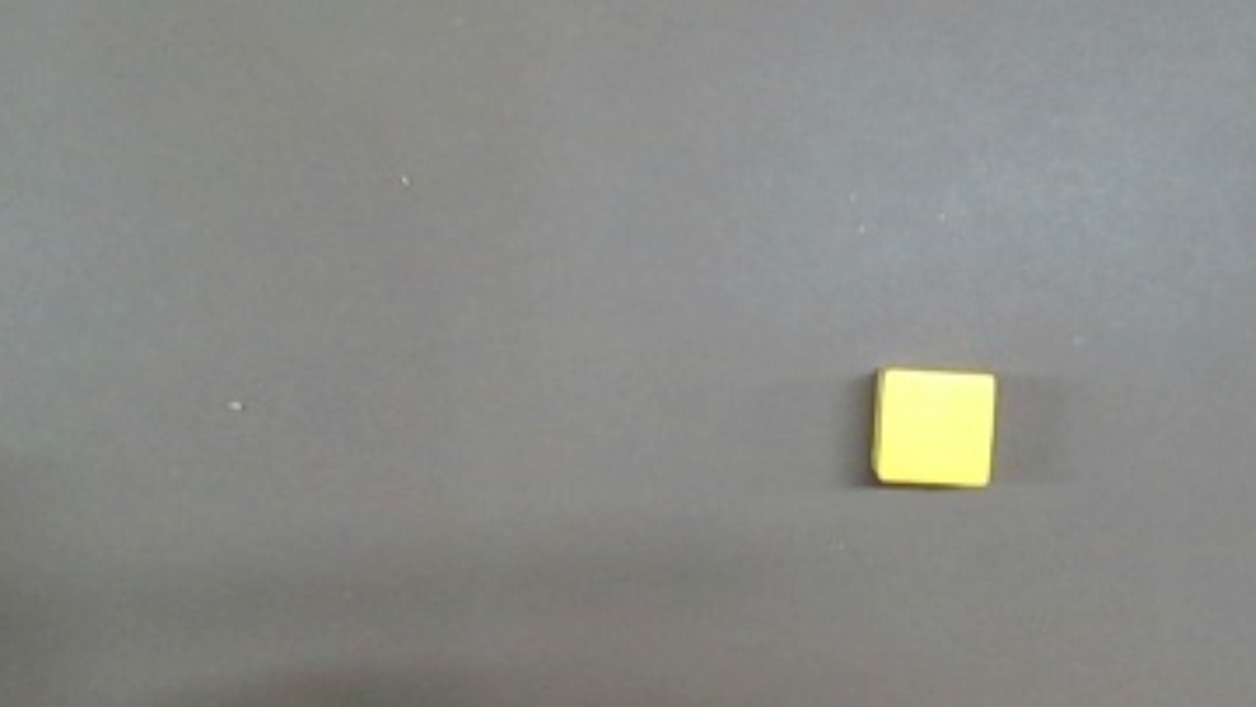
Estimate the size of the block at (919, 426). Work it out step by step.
Real size ≈ 5.2 cm
Edge pixels: (874, 425), (990, 430)
Size in pixels = √((990 - 874)² + (430 - 425)²) = 116 px
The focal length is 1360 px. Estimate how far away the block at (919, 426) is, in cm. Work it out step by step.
Depth = focal length × real size / size in pixels = 1360 × 5.2 / 116 = 61.0 cm
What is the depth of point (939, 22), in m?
0.626
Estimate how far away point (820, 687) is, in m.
0.674
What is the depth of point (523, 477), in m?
0.660
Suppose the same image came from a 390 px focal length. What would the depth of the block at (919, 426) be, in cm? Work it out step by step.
Depth = focal length × real size / size in pixels = 390 × 5.2 / 116 = 17.5 cm
